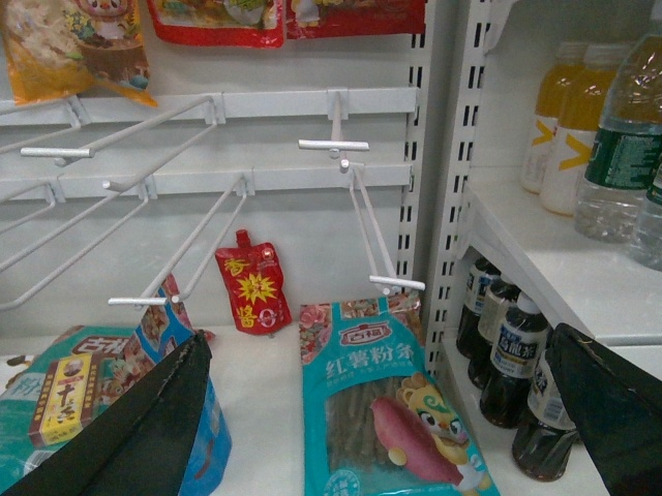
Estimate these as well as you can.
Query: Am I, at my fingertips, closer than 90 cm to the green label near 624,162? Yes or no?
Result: Yes.
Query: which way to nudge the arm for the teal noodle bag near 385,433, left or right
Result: Right.
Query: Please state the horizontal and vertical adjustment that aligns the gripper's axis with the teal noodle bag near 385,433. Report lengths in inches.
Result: Right 1.7 in and down 13.0 in.
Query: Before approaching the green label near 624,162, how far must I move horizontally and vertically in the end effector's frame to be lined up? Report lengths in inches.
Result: Right 10.4 in and down 2.0 in.
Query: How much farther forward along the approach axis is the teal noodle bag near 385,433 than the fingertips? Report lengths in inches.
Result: 8.7 in.
